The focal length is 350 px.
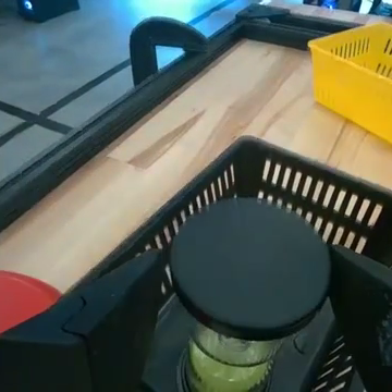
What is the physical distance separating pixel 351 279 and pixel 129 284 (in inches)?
2.17

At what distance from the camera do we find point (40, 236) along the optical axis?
0.789ft

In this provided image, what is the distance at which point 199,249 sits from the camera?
10.0cm

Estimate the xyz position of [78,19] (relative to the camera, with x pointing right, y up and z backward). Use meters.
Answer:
(-1.037, 1.558, -3.164)

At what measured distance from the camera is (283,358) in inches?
6.80

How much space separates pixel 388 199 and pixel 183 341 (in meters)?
0.131

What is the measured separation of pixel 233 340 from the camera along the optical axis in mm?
88

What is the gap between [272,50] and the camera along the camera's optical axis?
0.457 m

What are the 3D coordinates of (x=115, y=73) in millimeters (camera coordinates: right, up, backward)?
(-529, 814, -2382)

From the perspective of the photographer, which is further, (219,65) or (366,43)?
(219,65)

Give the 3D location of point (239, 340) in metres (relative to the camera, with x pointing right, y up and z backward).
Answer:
(0.011, -0.036, -0.087)

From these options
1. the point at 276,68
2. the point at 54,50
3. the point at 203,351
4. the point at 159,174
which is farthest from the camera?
the point at 54,50

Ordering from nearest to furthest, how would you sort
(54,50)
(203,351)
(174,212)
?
(203,351)
(174,212)
(54,50)

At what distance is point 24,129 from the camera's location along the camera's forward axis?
6.356ft

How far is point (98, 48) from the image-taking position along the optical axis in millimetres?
2706

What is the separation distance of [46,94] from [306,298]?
240.5cm

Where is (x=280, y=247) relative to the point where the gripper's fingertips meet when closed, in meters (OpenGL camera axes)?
(0.008, 0.005, 0.009)

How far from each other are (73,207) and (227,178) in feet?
0.384

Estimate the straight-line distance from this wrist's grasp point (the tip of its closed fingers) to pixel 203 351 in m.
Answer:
0.036

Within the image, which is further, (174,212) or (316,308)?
(174,212)

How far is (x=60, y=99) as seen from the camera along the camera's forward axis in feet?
7.070

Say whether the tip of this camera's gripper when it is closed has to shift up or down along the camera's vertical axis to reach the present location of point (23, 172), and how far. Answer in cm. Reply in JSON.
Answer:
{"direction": "up", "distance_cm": 3.7}

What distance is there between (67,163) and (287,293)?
9.34 inches

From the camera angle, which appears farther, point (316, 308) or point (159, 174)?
point (159, 174)

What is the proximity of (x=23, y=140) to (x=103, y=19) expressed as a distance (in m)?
1.829

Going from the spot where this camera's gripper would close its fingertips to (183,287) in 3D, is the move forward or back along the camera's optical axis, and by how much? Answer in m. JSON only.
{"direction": "back", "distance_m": 0.017}

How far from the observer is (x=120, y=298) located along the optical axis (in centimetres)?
7.1
